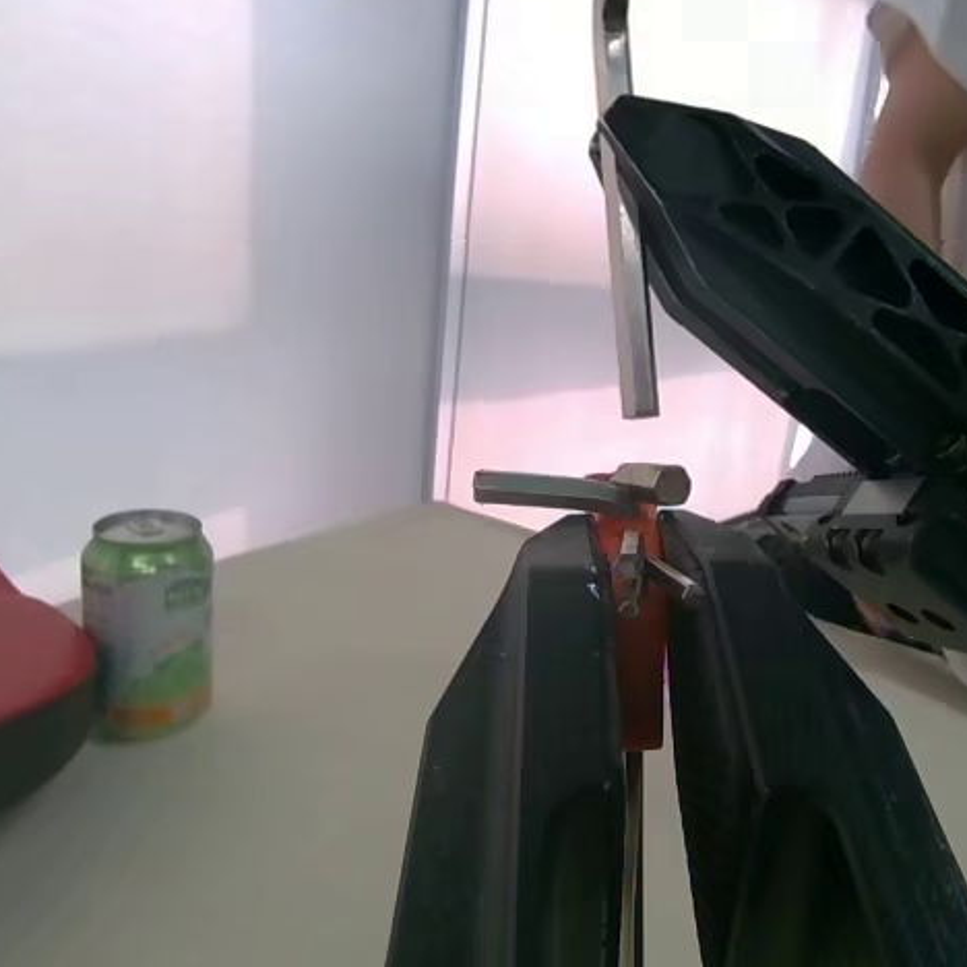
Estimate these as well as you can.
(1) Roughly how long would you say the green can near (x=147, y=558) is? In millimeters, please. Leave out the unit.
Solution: 125
